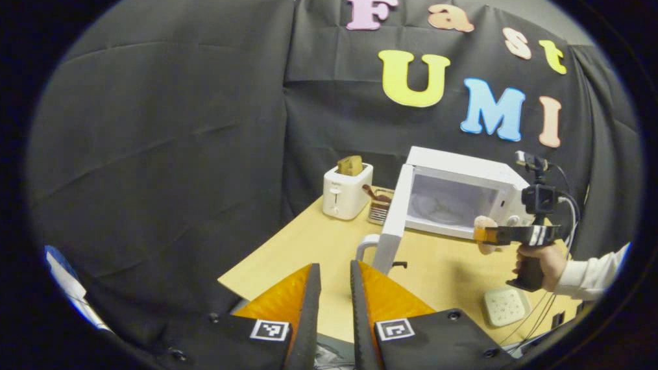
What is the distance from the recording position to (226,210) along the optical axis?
0.836m

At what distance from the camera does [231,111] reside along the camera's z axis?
29.66 inches

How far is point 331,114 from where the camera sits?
3.417 ft

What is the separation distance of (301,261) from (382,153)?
2.435ft

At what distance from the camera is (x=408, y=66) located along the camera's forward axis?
0.822m

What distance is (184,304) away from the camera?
608 millimetres

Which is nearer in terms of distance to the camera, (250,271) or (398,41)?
(250,271)

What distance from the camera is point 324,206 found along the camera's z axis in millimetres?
755

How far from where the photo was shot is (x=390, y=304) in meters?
0.087

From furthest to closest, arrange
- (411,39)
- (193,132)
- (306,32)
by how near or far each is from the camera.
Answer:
(306,32) > (411,39) > (193,132)

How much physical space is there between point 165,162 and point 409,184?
75.6 cm

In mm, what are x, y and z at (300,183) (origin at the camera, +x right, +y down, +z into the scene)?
(-171, -10, 1248)

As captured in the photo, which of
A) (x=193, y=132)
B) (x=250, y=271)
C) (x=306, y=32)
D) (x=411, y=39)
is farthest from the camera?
(x=306, y=32)

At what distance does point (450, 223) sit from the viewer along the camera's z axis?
0.616m

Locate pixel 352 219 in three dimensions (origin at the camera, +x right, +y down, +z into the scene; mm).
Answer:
(86, 145, 746)

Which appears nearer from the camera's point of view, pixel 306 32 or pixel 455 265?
pixel 455 265

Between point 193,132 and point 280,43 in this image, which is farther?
point 280,43

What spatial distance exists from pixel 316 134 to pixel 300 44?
62.6 centimetres

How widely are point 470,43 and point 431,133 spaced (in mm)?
646

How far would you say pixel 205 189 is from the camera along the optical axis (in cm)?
72.4

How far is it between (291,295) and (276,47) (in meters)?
1.181

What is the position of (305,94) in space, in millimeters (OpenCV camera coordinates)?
(-133, -563, 1034)

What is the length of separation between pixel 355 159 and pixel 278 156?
0.501 meters
